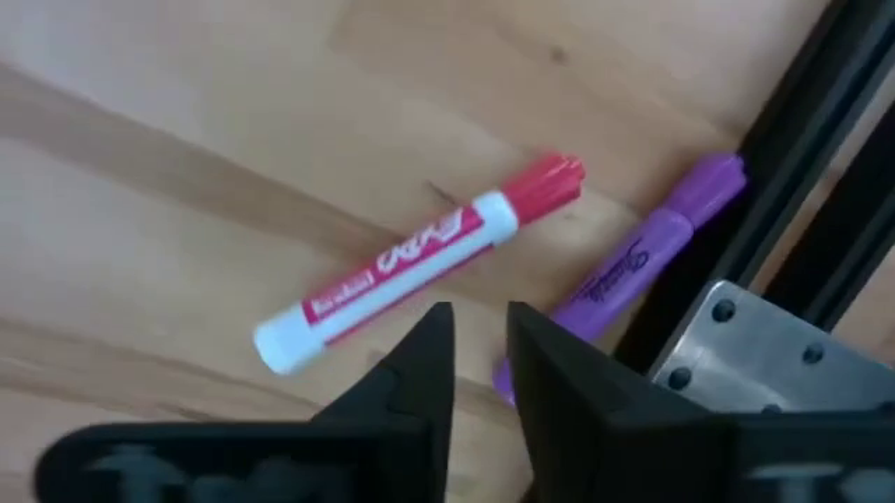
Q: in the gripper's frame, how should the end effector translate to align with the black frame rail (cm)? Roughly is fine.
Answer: right by 11 cm, up by 3 cm
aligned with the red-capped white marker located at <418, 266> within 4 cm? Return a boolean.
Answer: true
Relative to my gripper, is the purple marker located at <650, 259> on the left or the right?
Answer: right
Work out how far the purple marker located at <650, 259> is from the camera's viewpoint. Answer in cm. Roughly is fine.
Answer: 15 cm
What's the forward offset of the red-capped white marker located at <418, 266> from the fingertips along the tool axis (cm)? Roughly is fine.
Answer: 3 cm
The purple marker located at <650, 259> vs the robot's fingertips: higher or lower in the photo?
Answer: higher
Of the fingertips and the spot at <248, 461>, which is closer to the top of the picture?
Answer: the fingertips
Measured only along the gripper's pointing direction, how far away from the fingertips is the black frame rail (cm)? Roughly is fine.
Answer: 6 cm
